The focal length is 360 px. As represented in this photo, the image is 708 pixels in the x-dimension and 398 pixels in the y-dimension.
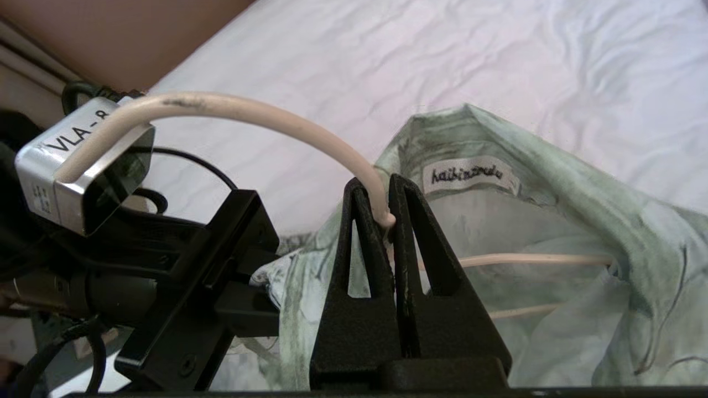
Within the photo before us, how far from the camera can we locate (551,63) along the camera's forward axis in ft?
1.585

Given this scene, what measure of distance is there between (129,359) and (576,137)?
1.625ft

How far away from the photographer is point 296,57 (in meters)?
0.638

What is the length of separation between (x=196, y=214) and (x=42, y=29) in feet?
3.852

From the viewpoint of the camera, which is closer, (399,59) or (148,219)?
(148,219)

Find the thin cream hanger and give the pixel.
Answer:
[249, 113]

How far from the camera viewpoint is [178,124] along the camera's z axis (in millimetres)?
675

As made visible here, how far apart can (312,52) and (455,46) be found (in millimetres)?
249

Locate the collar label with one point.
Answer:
(467, 175)

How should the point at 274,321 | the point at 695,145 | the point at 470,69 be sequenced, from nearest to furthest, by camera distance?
the point at 274,321 < the point at 695,145 < the point at 470,69

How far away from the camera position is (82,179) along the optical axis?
0.411ft

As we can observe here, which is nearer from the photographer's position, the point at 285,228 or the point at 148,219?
the point at 148,219

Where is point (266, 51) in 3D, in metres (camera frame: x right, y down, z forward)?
(-0.167, -0.284, 0.671)

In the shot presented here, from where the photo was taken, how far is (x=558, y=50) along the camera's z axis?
0.487m

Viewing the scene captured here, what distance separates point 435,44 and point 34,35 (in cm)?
140.2

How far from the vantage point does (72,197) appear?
0.419ft

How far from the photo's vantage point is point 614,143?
0.424 meters

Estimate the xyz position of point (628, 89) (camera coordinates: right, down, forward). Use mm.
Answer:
(346, -140, 440)

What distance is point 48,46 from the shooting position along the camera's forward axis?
4.031 ft
